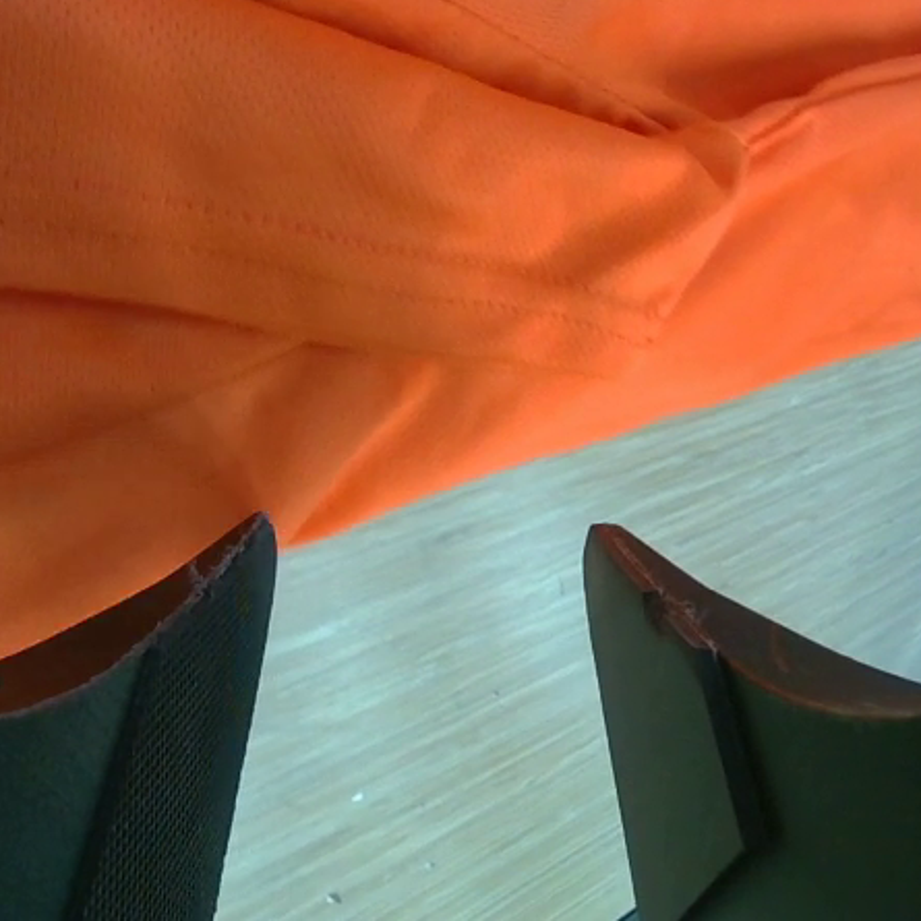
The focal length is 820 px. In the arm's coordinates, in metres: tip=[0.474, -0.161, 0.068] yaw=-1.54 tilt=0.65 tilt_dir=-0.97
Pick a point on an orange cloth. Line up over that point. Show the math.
Orange cloth: pixel (191, 228)
Where the gripper would land: (363, 457)
Error right in the picture ≈ -0.028 m
Error up in the picture ≈ 0.054 m
Picture right, in the arm's axes = (cos(yaw), sin(yaw)) = (cos(-1.54), sin(-1.54)) = (0.031, -1.000)
Picture up, in the arm's axes = (-sin(yaw), cos(yaw)) = (1.000, 0.031)
Move = error right * picture right + error up * picture up = -0.028 * (0.031, -1.000) + 0.054 * (1.000, 0.031) = (0.053, 0.030) m
Goal = tip + move = (0.474, -0.161) + (0.053, 0.030) = (0.527, -0.131) m
Length of the move = sqrt(0.053^2 + 0.030^2) = 0.061 m
Lined up to begin with (within 0.02 m)? 0.061 >= 0.02, so no
